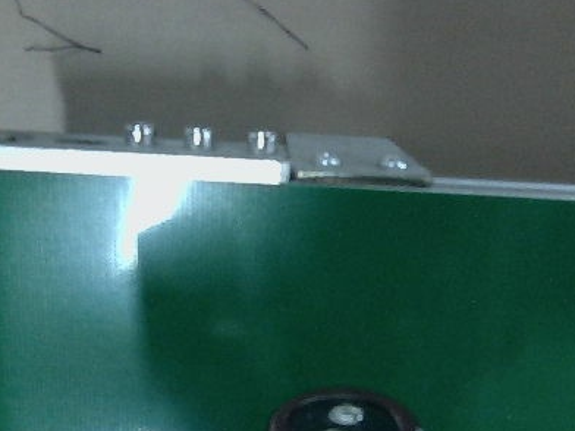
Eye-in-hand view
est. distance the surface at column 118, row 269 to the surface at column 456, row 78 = 5 inches.
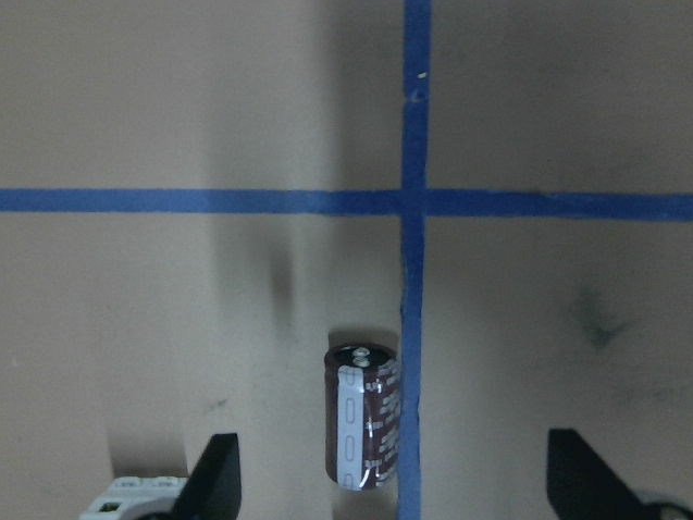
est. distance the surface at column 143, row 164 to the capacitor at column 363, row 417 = 5 inches.
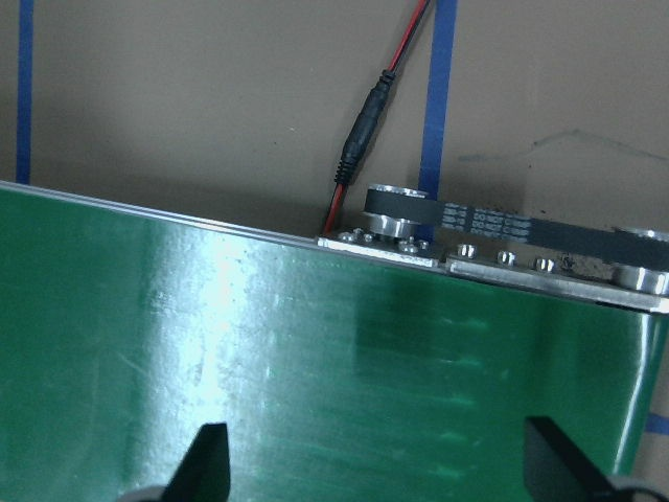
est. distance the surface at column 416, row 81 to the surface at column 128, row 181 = 7 inches.
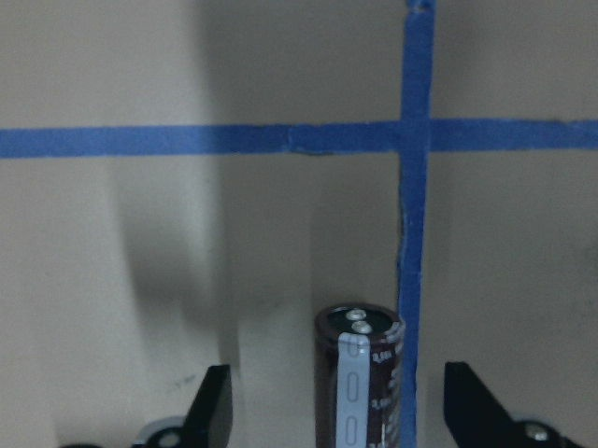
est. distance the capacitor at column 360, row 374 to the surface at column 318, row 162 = 3 inches.
